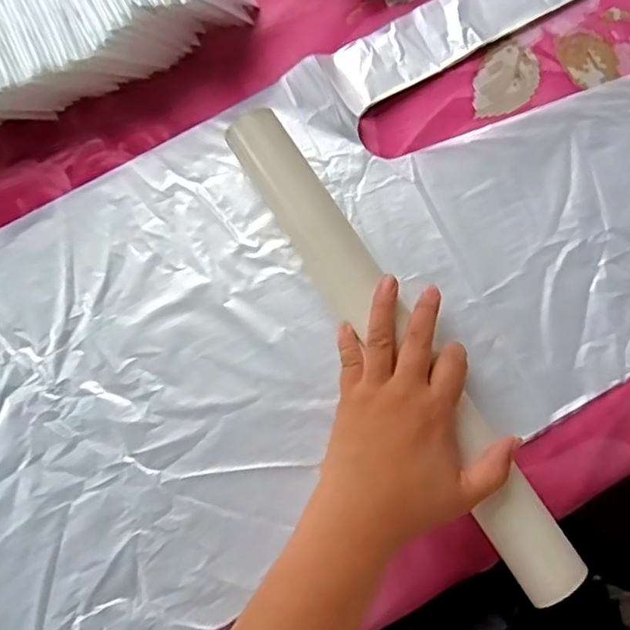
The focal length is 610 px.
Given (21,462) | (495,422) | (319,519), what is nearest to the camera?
(319,519)

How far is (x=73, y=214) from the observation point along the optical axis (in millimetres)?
457

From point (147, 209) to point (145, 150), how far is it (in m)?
0.05

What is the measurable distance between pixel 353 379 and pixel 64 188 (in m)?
0.26

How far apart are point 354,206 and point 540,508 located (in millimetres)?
233

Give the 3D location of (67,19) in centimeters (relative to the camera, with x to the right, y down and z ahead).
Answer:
(-16.4, -20.2, 43.1)

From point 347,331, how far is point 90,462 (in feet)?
0.63

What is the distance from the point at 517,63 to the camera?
0.43m

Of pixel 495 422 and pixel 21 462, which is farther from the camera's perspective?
pixel 21 462

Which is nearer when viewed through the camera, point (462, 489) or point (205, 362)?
point (462, 489)

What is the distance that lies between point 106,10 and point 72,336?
222 millimetres

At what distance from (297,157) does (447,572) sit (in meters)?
0.29

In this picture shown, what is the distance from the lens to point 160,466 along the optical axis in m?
0.43

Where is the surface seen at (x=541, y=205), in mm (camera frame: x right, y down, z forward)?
(163, -79, 415)

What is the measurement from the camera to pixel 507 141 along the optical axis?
0.42m

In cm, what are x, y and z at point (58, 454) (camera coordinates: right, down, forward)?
(-16.5, 9.0, 43.6)

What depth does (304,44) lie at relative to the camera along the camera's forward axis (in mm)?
460

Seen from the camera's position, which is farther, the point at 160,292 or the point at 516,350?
the point at 160,292

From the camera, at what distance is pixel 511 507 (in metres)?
0.36

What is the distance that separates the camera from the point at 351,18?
45.8 cm

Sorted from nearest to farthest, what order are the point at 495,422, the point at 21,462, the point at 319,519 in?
the point at 319,519
the point at 495,422
the point at 21,462

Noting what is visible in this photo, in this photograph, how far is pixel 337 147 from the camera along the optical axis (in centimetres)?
44.1

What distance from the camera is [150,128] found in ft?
1.53
